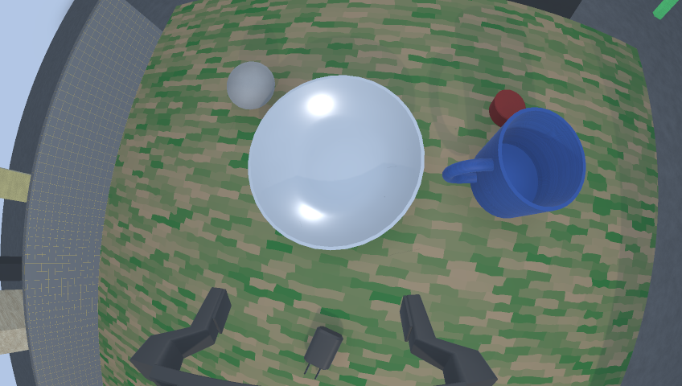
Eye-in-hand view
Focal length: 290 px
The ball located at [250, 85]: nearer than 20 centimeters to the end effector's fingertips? No.
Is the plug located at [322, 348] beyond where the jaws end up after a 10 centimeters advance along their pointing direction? No.
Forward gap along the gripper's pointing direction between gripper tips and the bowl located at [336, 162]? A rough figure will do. 20 centimeters.
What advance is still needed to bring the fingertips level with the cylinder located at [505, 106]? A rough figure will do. 19 centimeters.
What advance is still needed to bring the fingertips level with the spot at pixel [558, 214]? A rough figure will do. 13 centimeters.
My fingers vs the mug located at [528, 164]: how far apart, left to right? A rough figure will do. 21 centimeters to the right.
